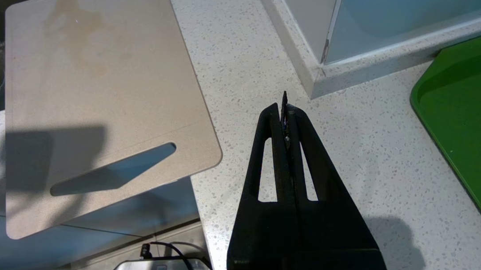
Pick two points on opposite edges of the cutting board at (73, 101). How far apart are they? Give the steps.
Actual size ≈ 24.7 cm
Edges: (5, 125), (190, 62)
Size in the image = √((190 - 5)² + (125 - 62)²) = 195 px
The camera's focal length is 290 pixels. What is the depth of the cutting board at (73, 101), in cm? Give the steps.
Distance from the camera = focal length · actual size / size in the image = 290 · 24.7 / 195 = 36.7 cm
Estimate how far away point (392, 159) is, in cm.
33.1
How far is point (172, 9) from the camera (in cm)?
43.8
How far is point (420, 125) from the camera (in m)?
0.35
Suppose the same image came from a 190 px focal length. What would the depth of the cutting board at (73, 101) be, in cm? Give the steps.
Distance from the camera = focal length · actual size / size in the image = 190 · 24.7 / 195 = 24.1 cm
